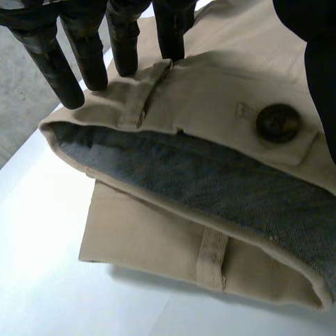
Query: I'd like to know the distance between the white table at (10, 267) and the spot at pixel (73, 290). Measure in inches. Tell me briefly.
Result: About 5.3 in apart.
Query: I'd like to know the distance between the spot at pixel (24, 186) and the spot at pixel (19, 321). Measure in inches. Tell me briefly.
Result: About 9.4 in apart.
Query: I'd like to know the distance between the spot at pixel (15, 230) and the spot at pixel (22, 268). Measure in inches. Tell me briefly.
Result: About 3.1 in apart.
